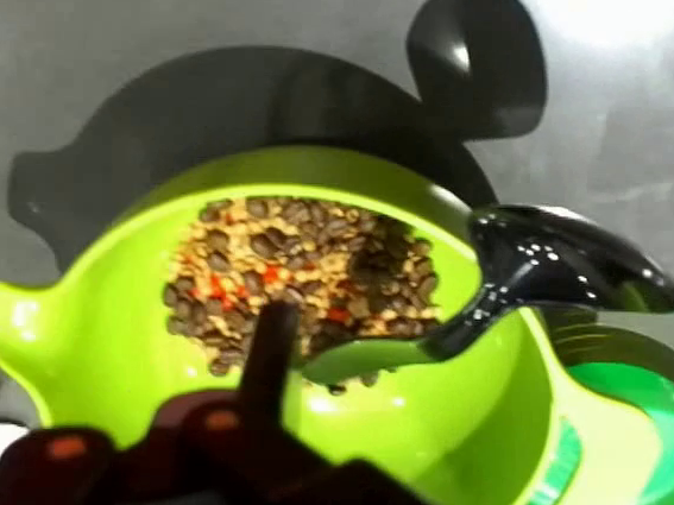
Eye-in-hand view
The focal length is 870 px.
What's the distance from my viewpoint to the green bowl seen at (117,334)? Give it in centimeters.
The green bowl seen at (117,334) sits about 36.2 cm away.
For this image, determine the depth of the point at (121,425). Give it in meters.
0.370 m, roughly.
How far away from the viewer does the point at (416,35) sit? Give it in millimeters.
Somewhere near 325 mm.
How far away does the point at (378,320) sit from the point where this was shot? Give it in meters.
The depth is 0.375 m.
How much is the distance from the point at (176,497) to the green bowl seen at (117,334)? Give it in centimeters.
It comes to 26.0 cm.
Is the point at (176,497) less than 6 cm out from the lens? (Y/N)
N.
